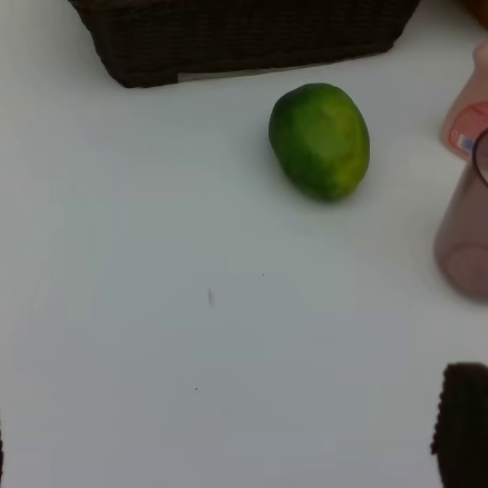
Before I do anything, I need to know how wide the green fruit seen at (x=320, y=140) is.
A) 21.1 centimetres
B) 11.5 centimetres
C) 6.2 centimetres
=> C)
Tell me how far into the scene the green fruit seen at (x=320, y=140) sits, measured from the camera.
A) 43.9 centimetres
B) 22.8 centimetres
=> A)
